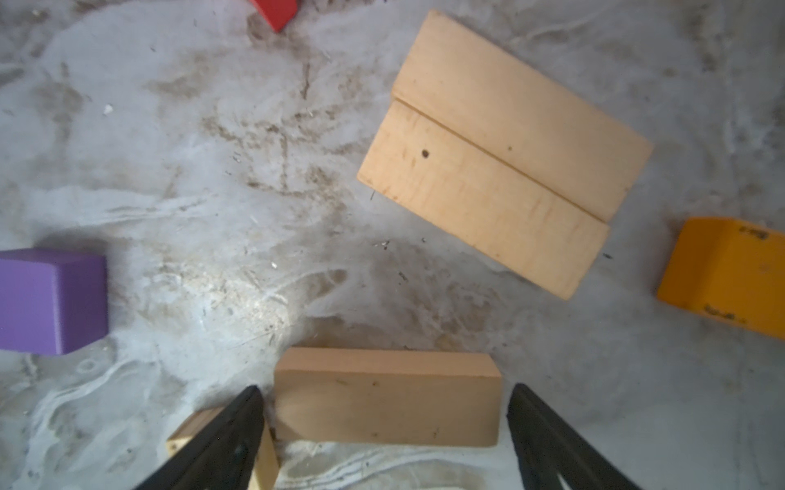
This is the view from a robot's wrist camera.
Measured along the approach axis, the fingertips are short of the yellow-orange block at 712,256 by 0.4 in.
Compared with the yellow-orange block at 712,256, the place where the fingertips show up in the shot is lower.
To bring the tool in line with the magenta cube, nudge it left.
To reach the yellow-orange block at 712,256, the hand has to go right.
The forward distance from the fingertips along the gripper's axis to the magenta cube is 0.5 in.
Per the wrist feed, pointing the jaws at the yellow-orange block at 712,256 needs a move up.
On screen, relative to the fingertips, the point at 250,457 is lower.
